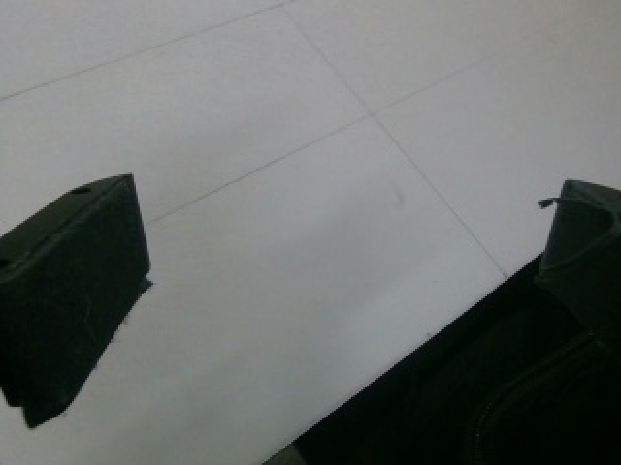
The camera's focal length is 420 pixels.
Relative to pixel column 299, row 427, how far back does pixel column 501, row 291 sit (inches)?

about 1.5 inches

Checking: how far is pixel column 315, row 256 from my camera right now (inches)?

about 7.4 inches

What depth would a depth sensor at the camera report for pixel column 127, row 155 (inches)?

about 7.7 inches

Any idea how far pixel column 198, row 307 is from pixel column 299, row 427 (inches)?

about 2.4 inches

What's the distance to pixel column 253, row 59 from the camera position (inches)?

about 9.1 inches

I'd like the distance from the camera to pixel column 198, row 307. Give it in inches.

about 6.8 inches

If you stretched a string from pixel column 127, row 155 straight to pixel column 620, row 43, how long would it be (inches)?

about 12.6 inches

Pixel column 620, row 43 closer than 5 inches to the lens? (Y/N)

N

